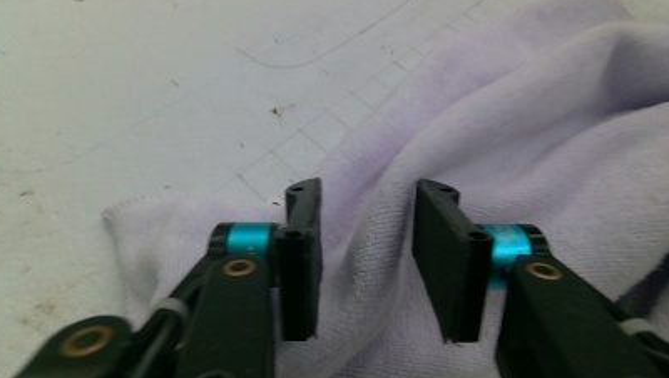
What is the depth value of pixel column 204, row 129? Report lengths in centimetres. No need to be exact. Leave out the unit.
18

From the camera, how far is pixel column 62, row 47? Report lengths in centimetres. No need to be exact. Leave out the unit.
20

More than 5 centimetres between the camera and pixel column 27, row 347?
yes

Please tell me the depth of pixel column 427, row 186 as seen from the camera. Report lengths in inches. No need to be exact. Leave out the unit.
4

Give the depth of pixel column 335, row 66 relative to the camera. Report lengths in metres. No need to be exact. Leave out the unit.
0.21

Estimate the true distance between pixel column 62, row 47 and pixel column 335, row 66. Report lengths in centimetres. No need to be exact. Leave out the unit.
15

